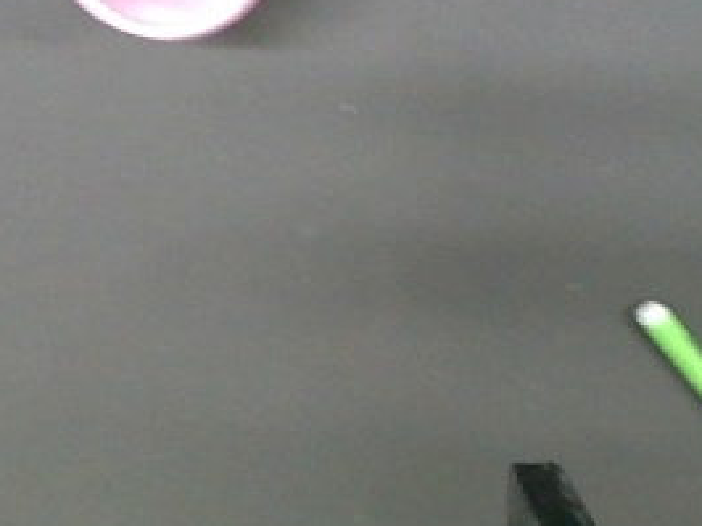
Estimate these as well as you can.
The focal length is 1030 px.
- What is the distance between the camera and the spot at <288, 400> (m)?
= 0.591
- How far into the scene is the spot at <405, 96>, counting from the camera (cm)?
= 51.8
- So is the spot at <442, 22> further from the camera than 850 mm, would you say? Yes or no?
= no
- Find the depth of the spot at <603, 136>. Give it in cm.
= 53.1
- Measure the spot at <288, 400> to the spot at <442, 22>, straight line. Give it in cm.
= 22.9
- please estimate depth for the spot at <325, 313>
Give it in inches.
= 22.4
